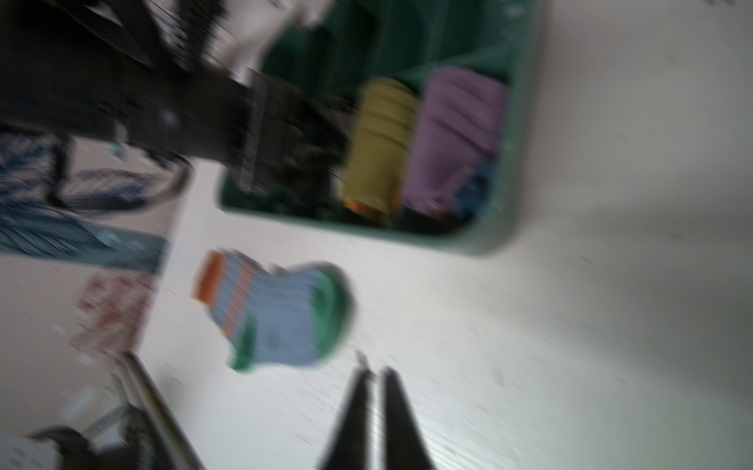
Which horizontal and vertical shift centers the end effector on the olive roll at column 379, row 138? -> I'd say 0.6 cm to the right and 5.9 cm up.
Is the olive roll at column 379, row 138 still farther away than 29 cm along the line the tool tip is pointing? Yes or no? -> no
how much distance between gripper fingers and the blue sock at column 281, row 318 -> Roughly 23.9 cm.
